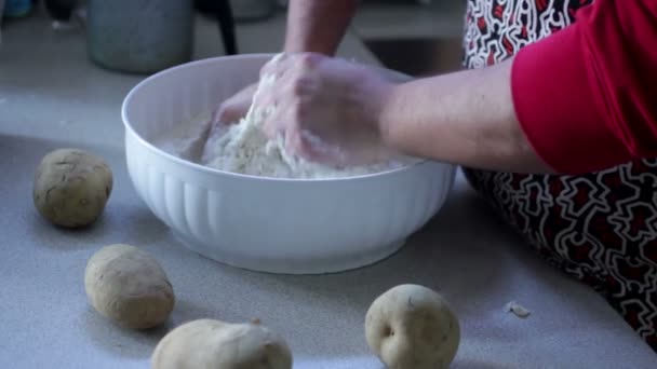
The width of the potato at pixel (129, 287) is seven centimetres.
For the white plastic bowl, the width is twenty-eight centimetres.
The camera sees the potato at pixel (129, 287) at a depth of one hundred thirteen centimetres.
